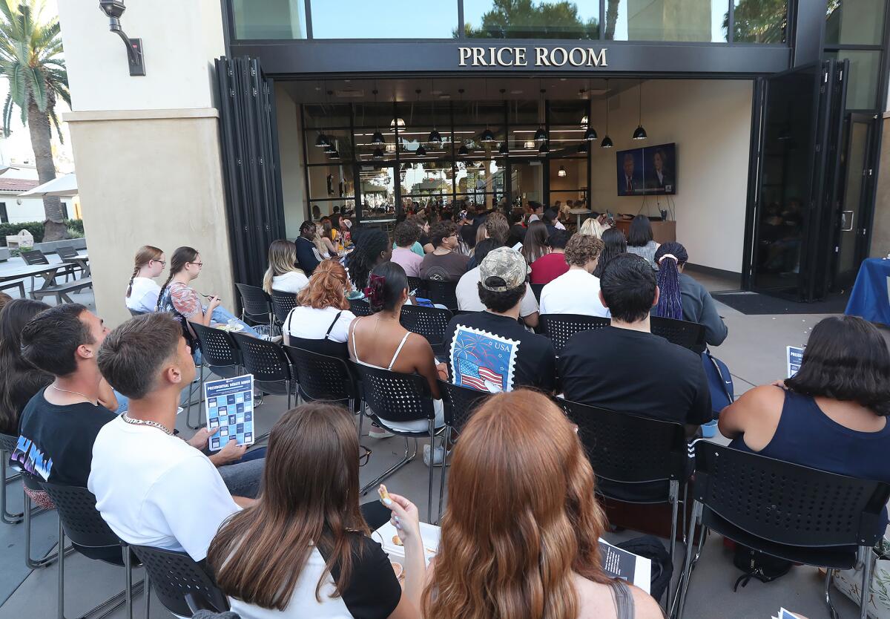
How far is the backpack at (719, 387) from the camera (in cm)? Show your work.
Opposite edges: (707, 349), (719, 413)
Real size ≈ 32.4 cm
Size in pixels = √((719 - 707)² + (413 - 349)²) = 65 px
Focal length ≈ 540 px
Depth = focal length × real size / size in pixels = 540 × 32.4 / 65 = 269.2 cm
